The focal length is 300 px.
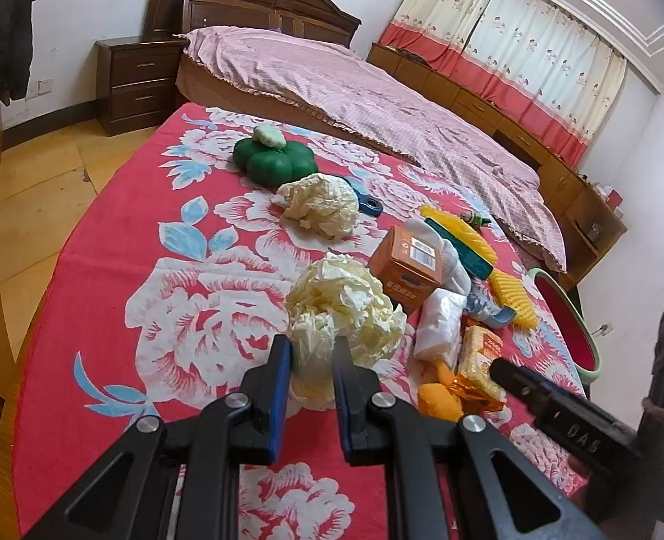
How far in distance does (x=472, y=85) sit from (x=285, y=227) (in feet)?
11.209

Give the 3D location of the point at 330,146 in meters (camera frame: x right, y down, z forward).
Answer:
(-0.001, -0.184, 0.416)

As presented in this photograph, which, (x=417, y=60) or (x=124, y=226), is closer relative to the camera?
(x=124, y=226)

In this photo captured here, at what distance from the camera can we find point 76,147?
3.125 feet

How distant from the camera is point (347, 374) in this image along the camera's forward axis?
0.288 feet

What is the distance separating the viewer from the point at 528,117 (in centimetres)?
235.5

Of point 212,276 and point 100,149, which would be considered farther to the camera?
point 100,149

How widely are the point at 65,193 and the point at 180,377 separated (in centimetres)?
121.3

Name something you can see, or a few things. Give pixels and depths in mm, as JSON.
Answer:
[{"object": "red flowered bedspread", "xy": [202, 305], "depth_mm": 175}, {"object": "crumpled cream paper ball", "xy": [342, 300], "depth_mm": 117}, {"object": "green toy", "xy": [272, 158], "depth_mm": 274}]

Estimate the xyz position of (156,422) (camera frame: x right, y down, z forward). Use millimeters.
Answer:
(-44, 40, 59)

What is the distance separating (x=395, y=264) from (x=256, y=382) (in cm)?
13.7

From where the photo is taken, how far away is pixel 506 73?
2.264 metres

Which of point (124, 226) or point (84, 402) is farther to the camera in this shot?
point (124, 226)

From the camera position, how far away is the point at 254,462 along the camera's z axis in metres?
0.063

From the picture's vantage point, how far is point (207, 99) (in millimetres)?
1113

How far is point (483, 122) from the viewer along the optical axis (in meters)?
2.466

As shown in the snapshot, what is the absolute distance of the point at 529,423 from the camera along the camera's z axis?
0.202m

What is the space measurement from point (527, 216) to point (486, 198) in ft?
0.468
